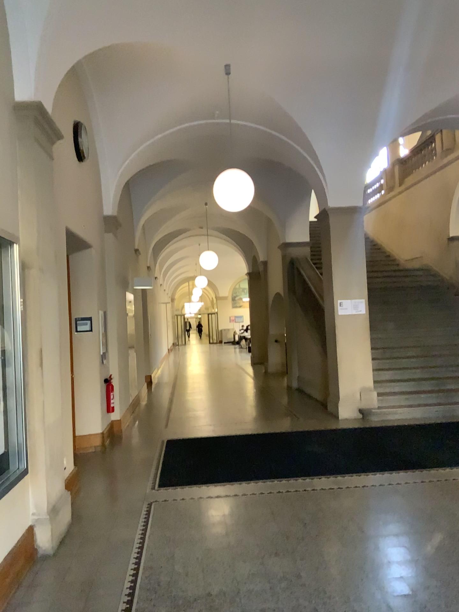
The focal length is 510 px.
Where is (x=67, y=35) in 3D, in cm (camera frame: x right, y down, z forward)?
(-131, -213, 413)

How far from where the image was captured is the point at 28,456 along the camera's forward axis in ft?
10.8

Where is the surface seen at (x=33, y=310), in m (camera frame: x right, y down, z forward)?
(-1.36, 0.08, 3.54)

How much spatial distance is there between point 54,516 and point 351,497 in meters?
2.45

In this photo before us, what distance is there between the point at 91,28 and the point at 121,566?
13.7 feet

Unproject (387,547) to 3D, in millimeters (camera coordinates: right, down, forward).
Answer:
(1079, 1685, 3461)

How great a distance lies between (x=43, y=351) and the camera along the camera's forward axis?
373 centimetres

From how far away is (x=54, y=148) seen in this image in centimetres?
418

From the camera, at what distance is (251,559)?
3.37 m

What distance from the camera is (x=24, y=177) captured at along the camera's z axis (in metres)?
3.69

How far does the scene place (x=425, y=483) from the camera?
4699 millimetres

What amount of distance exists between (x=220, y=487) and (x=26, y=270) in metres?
2.71

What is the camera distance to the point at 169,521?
405 cm

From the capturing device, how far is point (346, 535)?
3674 mm

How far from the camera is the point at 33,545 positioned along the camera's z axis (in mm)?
3539

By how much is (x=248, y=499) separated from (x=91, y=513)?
4.44 ft
